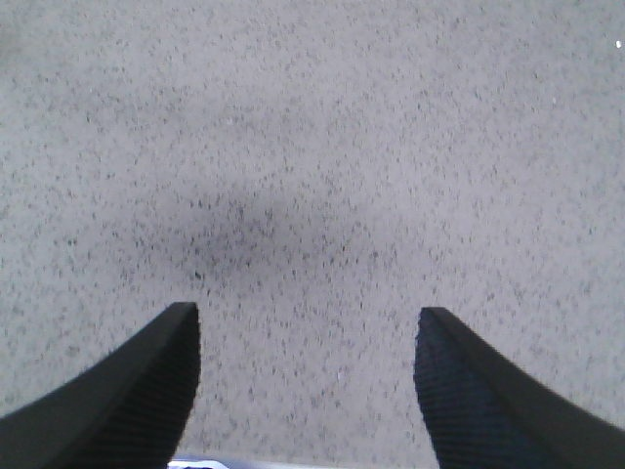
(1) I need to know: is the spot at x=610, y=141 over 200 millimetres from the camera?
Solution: Yes.
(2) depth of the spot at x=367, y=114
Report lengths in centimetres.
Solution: Roughly 36.1 centimetres.
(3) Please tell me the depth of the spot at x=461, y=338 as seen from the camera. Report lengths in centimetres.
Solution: Roughly 9.7 centimetres.
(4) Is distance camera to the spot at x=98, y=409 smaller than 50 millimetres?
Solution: No.
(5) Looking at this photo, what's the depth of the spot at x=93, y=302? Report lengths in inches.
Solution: Roughly 11.9 inches.
